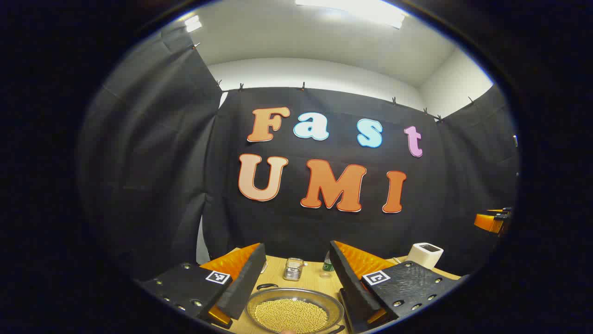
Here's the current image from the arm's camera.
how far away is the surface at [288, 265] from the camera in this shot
Approximately 54.2 cm.
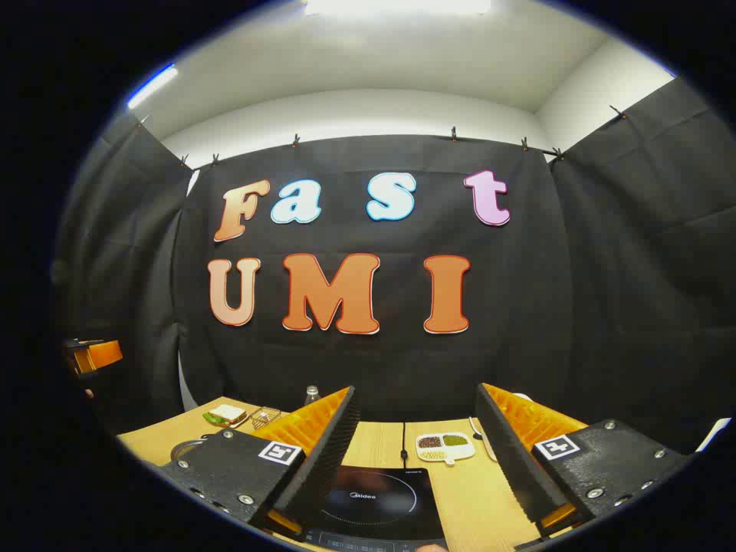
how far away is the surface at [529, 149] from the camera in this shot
Approximately 92.8 cm.
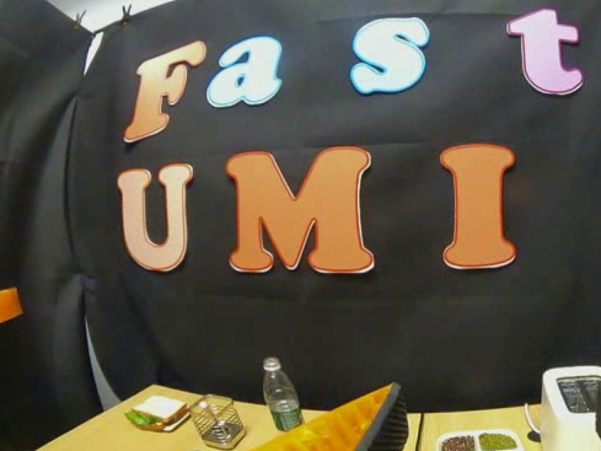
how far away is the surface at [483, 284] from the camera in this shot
Approximately 81.1 cm.
